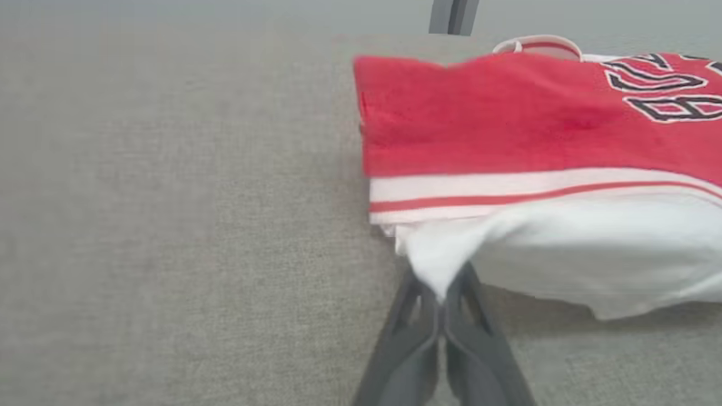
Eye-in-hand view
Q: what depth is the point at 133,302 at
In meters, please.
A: 0.142 meters
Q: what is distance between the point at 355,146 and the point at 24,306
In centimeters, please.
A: 12.7 centimeters
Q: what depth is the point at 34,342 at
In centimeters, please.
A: 13.2 centimeters
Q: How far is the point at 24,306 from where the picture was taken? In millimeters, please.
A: 139 millimeters
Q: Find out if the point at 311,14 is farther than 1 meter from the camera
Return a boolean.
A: False
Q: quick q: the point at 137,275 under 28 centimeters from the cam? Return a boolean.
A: True
